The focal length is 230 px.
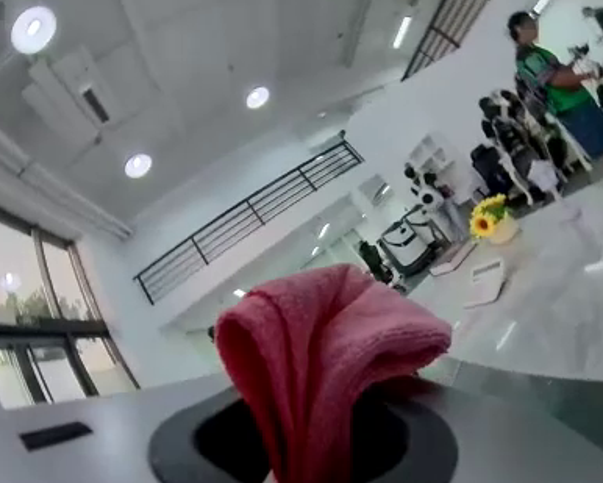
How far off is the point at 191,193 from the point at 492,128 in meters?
5.912

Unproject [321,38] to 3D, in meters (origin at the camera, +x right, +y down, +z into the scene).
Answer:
(0.423, -4.879, 4.637)

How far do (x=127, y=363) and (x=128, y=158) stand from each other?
393.5 centimetres

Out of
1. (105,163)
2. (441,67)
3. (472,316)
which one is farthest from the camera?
(105,163)

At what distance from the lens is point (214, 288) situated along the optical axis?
4.725 metres

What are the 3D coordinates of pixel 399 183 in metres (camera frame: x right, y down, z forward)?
(2.108, -1.263, 4.797)

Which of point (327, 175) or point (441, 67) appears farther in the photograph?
point (327, 175)

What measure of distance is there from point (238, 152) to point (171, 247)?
2.896 metres

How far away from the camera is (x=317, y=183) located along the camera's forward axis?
17.837ft

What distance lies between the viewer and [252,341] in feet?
0.245

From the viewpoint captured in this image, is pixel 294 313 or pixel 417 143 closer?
pixel 294 313

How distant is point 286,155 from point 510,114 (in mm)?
4702

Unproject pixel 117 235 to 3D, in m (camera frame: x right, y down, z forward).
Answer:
(-4.167, -0.153, 4.628)

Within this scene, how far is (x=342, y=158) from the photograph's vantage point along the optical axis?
18.381 ft

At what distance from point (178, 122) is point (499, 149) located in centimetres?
589.8

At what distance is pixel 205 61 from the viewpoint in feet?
12.321

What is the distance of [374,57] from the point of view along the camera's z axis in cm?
558.1

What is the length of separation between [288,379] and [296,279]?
1.53 inches

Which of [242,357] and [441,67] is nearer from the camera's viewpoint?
[242,357]

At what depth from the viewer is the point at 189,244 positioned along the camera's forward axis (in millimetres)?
4955

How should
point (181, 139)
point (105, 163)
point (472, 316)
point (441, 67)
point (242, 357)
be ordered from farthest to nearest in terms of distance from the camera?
point (181, 139) > point (105, 163) > point (441, 67) > point (472, 316) > point (242, 357)

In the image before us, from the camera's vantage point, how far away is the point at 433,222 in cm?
431.8

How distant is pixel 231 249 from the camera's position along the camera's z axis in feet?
16.137
